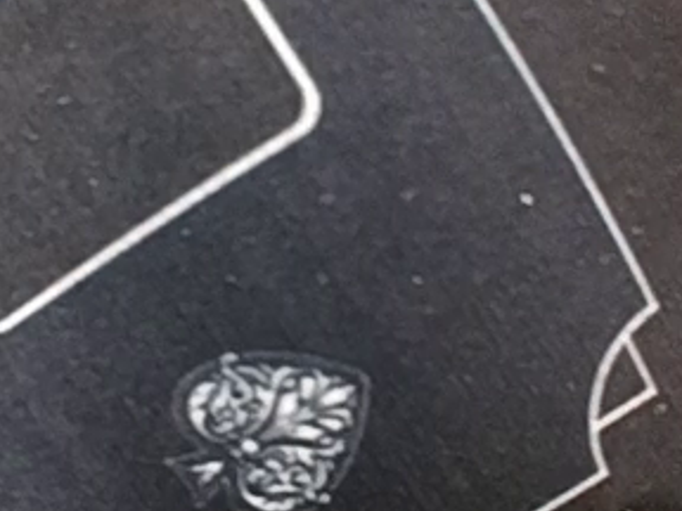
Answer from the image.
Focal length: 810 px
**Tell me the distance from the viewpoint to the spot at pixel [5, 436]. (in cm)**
8.5 cm

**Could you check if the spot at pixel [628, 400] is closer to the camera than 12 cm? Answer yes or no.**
yes

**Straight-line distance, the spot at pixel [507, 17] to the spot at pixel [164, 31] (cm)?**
3.6 cm

